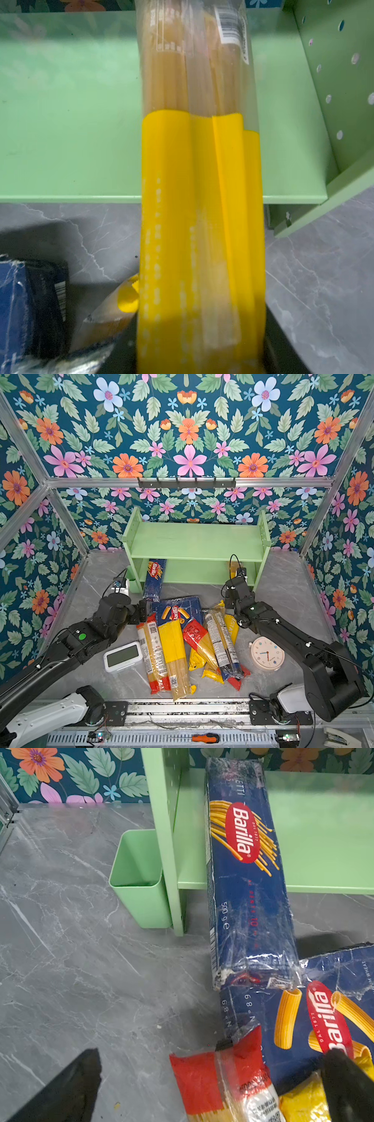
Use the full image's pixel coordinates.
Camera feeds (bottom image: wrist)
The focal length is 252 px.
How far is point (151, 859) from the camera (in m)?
0.363
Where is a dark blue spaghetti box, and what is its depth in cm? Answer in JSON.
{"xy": [248, 910], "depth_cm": 19.8}
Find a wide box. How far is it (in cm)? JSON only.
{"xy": [332, 1016], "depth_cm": 26.1}
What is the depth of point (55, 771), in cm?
49.3
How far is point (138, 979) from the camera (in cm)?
34.0
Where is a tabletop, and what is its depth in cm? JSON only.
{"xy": [44, 965], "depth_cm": 34.8}
